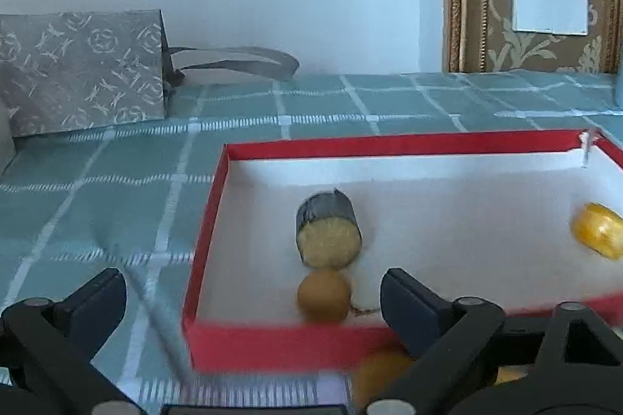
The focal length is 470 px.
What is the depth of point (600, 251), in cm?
23.5
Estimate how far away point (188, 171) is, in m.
0.385
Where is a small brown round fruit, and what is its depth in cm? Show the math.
Location: (323, 293)
Edges: (297, 295), (350, 295)
Size in the image = 350 - 297 = 53 px
Physical size ~ 2.5 cm
Depth = focal length * physical size / size in the image = 470 * 2.5 / 53 = 22.2 cm
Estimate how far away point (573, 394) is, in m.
0.055
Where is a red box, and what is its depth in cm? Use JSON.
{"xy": [588, 163], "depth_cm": 33.4}
